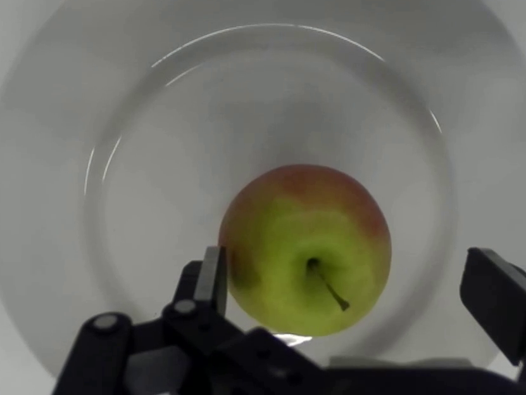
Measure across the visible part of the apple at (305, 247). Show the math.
Physical size ≈ 6.2 cm
Opposite edges: (290, 165), (323, 335)
Size in the image = √((323 - 290)² + (335 - 165)²) = 173 px
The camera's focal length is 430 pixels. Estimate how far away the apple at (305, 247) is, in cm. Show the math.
Depth = focal length × physical size / size in the image = 430 × 6.2 / 173 = 15.4 cm
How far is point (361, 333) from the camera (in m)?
0.229
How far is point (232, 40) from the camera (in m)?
0.189
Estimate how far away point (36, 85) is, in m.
0.179
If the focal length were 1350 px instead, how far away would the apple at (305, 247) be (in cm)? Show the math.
Depth = focal length × physical size / size in the image = 1350 × 6.2 / 173 = 48.4 cm
